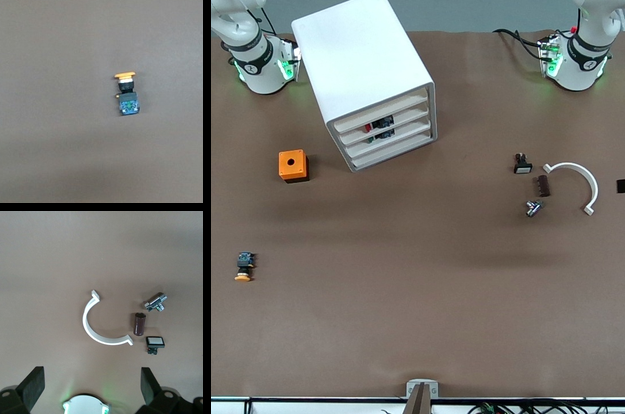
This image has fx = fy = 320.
Range to pixel 26,146? Answer in a sentence. The distance from the camera to pixel 26,146 comes out to 635 mm.
What depth would a depth sensor at the camera report for pixel 181,19? Tell me briefly. The depth of pixel 181,19 is 589 mm.
Distance of the orange-capped button @ 126,93 from the lens? Answer in a sentence. The distance between the lens and the orange-capped button @ 126,93 is 581 mm.
What is the distance between the orange-capped button @ 126,93 and pixel 26,146, measured point to point? Answer in a sentence. The straight-line distance between the orange-capped button @ 126,93 and pixel 26,146 is 225 mm.
What is the distance between the camera and pixel 93,185? Tell me briefly. The distance from the camera to pixel 93,185 is 620 mm.
From this vantage point, how far off is pixel 121,116? Answer in a sentence. From where the picture was taken, pixel 121,116 is about 609 mm away.
